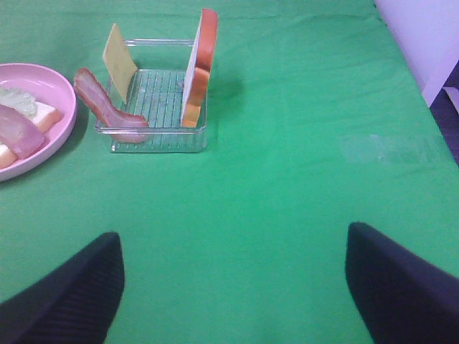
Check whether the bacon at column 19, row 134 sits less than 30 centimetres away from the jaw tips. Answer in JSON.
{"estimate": false}

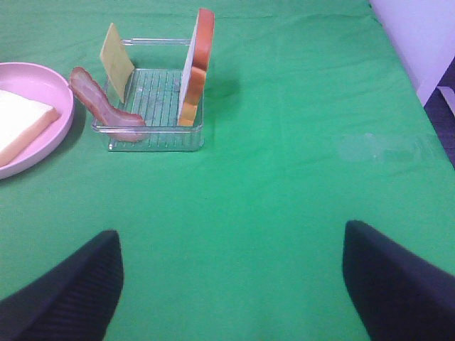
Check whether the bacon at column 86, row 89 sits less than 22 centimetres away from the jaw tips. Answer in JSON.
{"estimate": false}

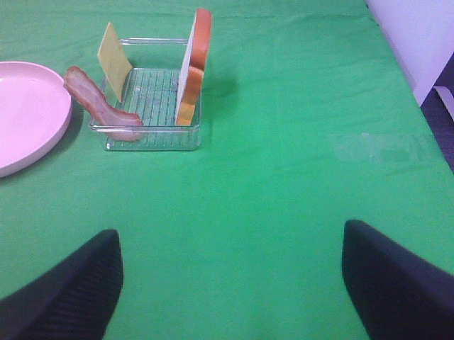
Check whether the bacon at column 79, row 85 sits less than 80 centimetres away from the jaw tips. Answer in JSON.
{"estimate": true}

